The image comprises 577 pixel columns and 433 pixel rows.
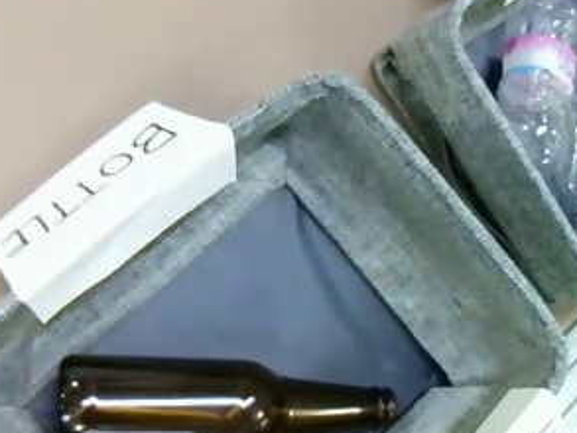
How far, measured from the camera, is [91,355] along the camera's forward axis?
397 millimetres

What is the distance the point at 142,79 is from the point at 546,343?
292 millimetres

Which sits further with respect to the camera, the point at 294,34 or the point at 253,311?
the point at 294,34

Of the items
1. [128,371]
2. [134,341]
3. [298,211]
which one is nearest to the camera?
[128,371]

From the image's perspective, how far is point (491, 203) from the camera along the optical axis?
445 millimetres

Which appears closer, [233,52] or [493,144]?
[493,144]

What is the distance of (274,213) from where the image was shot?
17.52 inches

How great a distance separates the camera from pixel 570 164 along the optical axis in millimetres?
473

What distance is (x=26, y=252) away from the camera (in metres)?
0.345

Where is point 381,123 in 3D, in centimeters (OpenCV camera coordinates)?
(4.9, -5.1, 38.0)

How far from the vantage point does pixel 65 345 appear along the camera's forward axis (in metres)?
0.389

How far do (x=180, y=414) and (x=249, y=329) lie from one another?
78 mm

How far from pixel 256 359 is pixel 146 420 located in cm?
8.7

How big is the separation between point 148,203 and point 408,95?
0.213 meters

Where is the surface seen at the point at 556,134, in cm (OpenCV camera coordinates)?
(18.4, -6.0, 47.1)

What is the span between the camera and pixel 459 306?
42.0 centimetres

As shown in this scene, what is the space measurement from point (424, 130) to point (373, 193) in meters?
0.081

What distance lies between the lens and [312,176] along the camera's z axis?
0.444m

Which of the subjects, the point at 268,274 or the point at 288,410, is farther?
the point at 268,274

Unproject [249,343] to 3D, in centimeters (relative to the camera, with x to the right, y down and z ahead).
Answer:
(-2.4, 7.6, 42.6)

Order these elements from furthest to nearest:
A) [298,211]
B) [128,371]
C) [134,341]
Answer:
[298,211]
[134,341]
[128,371]

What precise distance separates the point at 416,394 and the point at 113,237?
8.92 inches

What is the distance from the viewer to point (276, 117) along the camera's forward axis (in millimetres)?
385
